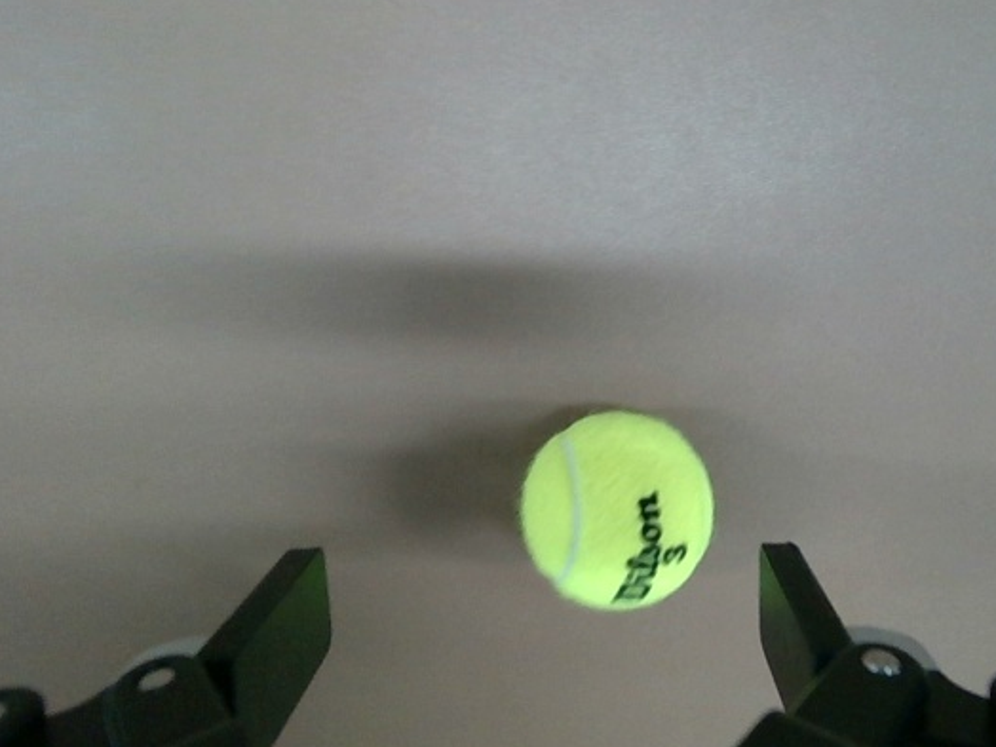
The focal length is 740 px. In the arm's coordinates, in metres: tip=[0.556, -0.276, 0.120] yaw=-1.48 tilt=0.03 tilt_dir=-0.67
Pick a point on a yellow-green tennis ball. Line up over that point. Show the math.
Yellow-green tennis ball: at (616, 493)
Where the gripper would land: (554, 441)
Error right in the picture ≈ 0.021 m
Error up in the picture ≈ -0.012 m
Picture right, in the arm's axes = (cos(yaw), sin(yaw)) = (cos(-1.48), sin(-1.48)) = (0.091, -0.996)
Picture up, in the arm's axes = (-sin(yaw), cos(yaw)) = (0.996, 0.091)
Move = error right * picture right + error up * picture up = 0.021 * (0.091, -0.996) + (-0.012) * (0.996, 0.091) = (-0.010, -0.022) m
Target = tip + move = (0.556, -0.276) + (-0.010, -0.022) = (0.546, -0.298) m
Length of the move = sqrt((-0.010)^2 + (-0.022)^2) = 0.024 m
Lined up before the move (within 0.02 m)? 0.024 >= 0.02, so no
